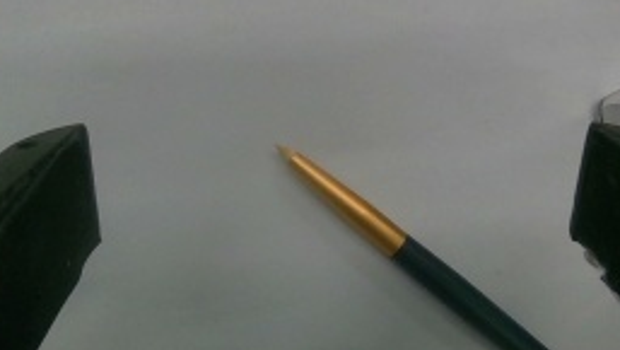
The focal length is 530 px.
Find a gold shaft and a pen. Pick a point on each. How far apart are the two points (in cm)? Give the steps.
Gold shaft: pixel (358, 213), depth ≈ 13.3 cm
Pen: pixel (447, 286), depth ≈ 13.2 cm
Gap in the image plane ≈ 2.9 cm
Depth gap = 13.3 − 13.2 = 0.1 cm
Straight-line distance = √(gap in the image plane² + depth gap²) = √(2.9² + 0.1²) = 2.9 cm
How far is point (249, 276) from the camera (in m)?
0.13
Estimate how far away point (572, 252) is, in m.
0.14
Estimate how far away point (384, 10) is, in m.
0.16
